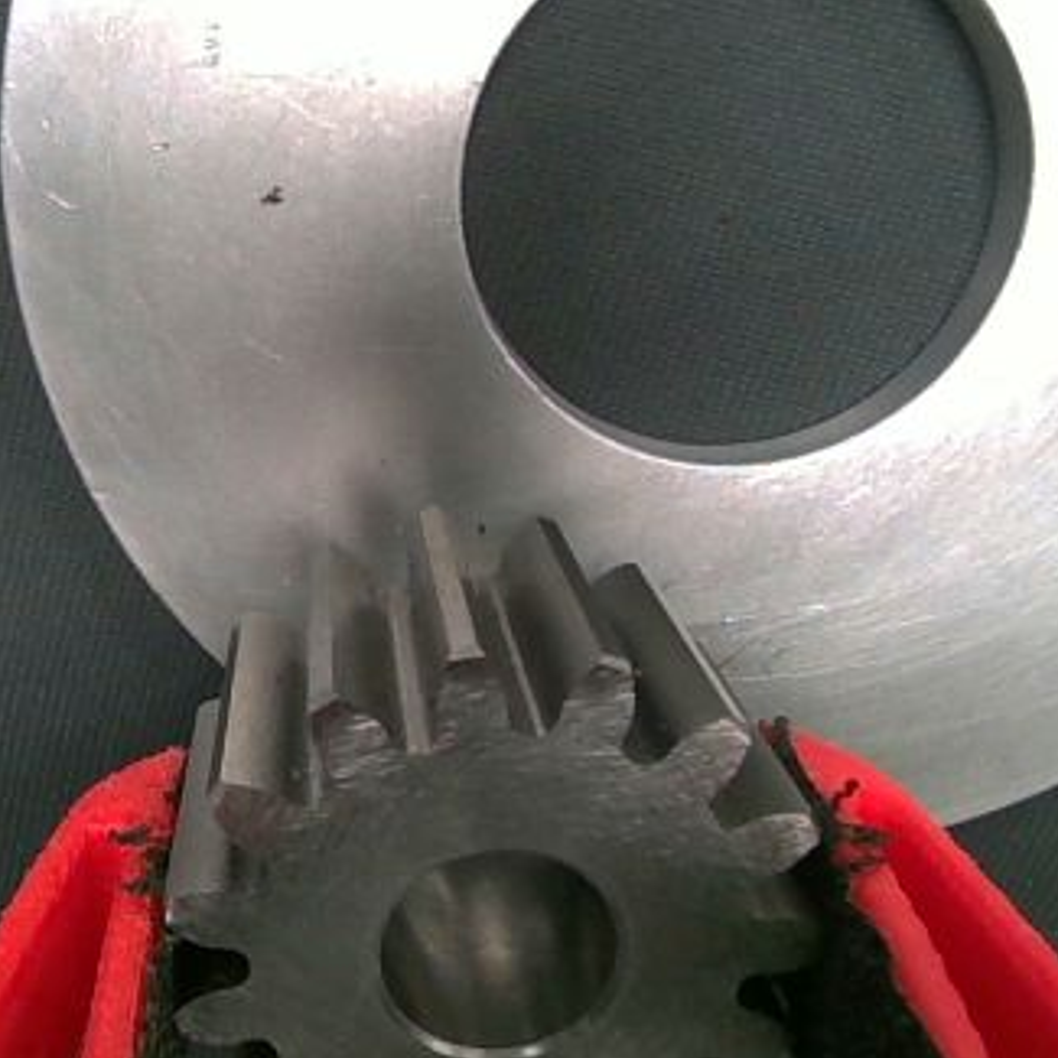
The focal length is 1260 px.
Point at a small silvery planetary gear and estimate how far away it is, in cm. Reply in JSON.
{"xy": [496, 835], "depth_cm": 7.5}
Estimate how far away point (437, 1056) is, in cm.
8.0
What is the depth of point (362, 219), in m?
0.115
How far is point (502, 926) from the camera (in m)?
0.084
